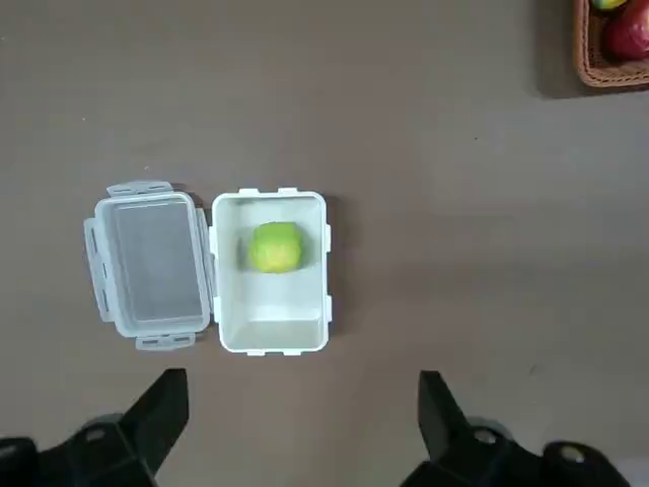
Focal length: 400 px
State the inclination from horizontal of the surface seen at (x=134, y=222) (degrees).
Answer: 1 deg
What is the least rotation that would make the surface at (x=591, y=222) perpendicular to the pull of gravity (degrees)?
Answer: 0 deg
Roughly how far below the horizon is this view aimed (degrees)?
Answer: 82 deg
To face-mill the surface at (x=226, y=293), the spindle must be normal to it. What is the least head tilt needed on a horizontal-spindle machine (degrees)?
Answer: 8 deg
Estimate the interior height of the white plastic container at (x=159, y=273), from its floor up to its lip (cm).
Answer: 10 centimeters
